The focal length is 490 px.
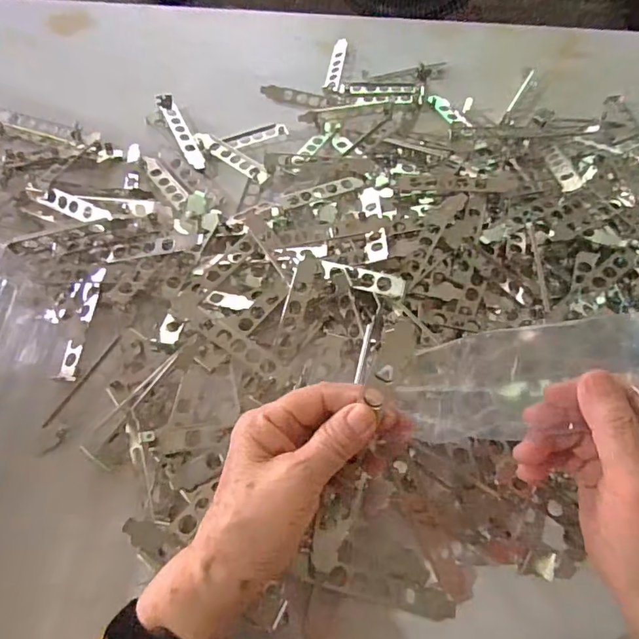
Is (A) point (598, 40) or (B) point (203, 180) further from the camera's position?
(A) point (598, 40)

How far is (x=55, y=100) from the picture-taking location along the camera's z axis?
64.9cm

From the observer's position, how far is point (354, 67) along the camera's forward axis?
653 millimetres

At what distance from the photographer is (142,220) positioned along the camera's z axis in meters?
0.474

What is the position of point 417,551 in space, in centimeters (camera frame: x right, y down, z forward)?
(7.2, 17.0, 35.7)

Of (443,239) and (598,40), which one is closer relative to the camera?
(443,239)

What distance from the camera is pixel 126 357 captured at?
420 millimetres

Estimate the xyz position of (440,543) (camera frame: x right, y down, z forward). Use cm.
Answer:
(8.9, 16.5, 35.9)

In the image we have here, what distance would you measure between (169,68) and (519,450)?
26.81 inches

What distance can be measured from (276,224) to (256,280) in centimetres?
7.7

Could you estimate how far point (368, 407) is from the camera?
29.4 centimetres

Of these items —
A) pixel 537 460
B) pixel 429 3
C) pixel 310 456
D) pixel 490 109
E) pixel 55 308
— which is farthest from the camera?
pixel 429 3

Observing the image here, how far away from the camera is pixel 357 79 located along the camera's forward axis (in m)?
0.643

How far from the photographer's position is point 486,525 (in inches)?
14.20

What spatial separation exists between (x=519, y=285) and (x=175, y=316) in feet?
1.049

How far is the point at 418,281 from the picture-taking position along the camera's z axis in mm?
443

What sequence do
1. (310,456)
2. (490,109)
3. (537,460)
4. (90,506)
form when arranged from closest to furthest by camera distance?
(310,456), (537,460), (90,506), (490,109)

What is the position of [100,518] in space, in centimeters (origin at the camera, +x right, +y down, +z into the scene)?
(-16.5, 15.0, 36.6)

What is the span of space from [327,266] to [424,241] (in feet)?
0.323

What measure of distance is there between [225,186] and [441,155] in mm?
243

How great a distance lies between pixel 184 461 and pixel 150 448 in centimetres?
3.0

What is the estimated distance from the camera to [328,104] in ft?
2.025

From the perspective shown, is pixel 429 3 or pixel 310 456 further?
pixel 429 3
